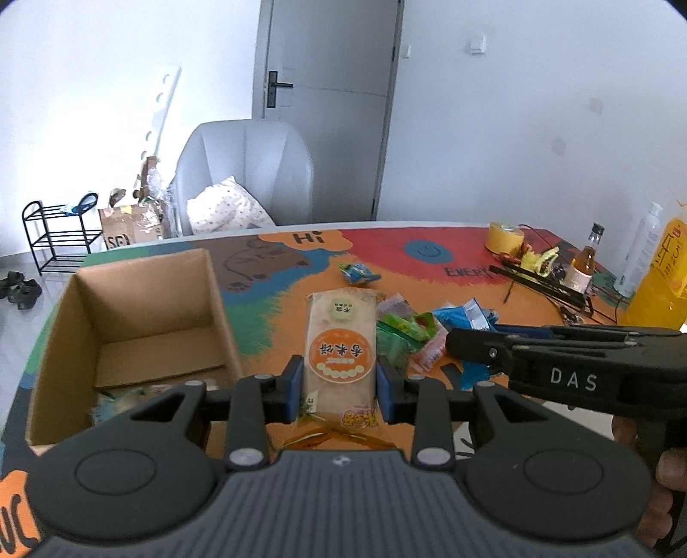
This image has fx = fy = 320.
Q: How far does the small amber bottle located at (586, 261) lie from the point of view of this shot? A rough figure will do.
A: 47 cm
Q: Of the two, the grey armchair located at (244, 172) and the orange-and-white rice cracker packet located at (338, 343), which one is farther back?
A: The grey armchair
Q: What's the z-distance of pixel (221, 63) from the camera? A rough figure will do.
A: 142 cm
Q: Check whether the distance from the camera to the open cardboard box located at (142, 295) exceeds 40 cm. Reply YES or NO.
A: NO
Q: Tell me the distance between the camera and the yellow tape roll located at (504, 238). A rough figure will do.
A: 59 cm
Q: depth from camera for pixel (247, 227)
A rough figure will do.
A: 100 cm
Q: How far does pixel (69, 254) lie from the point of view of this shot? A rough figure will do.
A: 168 cm
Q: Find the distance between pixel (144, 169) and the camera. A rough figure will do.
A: 145 cm
